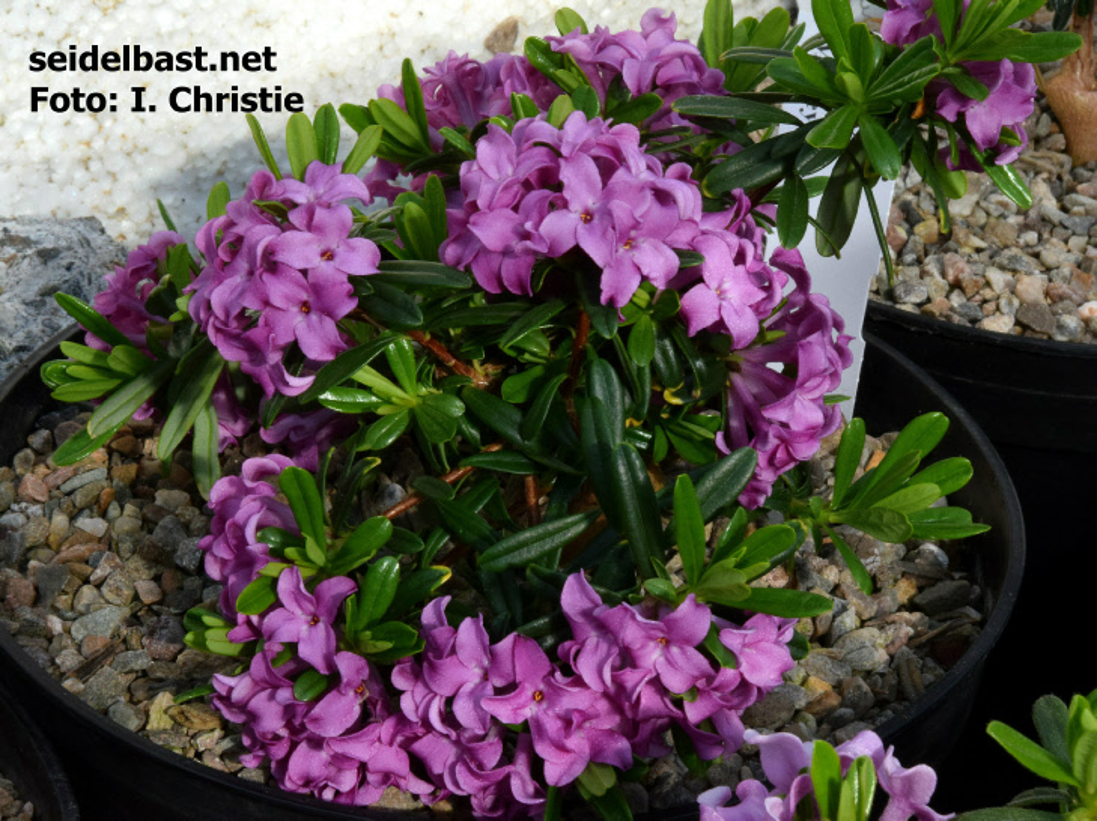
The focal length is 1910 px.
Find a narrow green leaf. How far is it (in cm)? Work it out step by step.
Location: (534, 542)
Endpoints: (479, 566), (599, 511)
Size in pixels = √((599 - 479)² + (566 - 511)²) = 132 px
Actual size ≈ 2.1 cm
Depth = focal length · actual size / size in pixels = 1910 · 2.1 / 132 = 30.4 cm
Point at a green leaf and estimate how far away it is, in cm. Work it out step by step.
Location: (635, 507)
Endpoints: (622, 444), (650, 576)
Size in pixels = √((650 - 622)² + (576 - 444)²) = 135 px
Actual size ≈ 2.0 cm
Depth = focal length · actual size / size in pixels = 1910 · 2.0 / 135 = 28.3 cm
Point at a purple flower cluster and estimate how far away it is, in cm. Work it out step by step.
Location: (471, 683)
Endpoints: (218, 678), (778, 683)
Size in pixels = √((778 - 218)² + (683 - 678)²) = 560 px
Actual size ≈ 8.5 cm
Depth = focal length · actual size / size in pixels = 1910 · 8.5 / 560 = 29.0 cm
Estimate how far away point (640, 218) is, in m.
0.284
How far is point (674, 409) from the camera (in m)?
0.328
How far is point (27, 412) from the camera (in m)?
0.391
